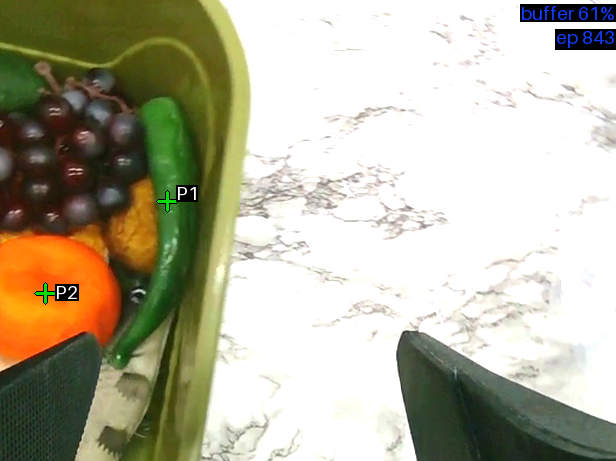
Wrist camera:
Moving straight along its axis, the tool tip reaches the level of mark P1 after 0.135 meters.
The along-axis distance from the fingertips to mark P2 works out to 0.073 meters.
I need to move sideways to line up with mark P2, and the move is 0.103 meters to the left.
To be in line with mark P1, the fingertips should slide 0.051 meters to the left.
